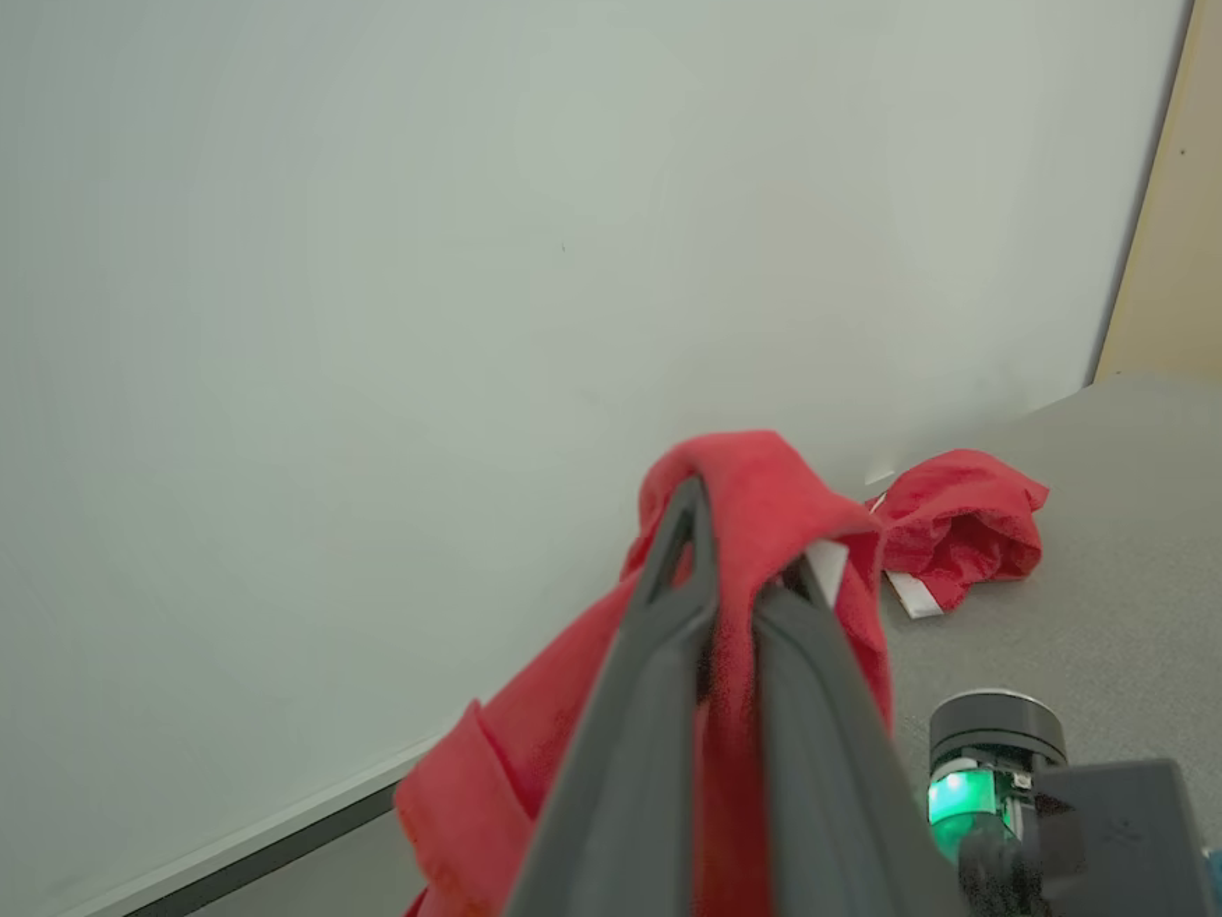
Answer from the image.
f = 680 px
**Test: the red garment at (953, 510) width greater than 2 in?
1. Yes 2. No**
1. Yes

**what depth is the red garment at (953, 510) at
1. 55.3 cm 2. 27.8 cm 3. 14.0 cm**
1. 55.3 cm

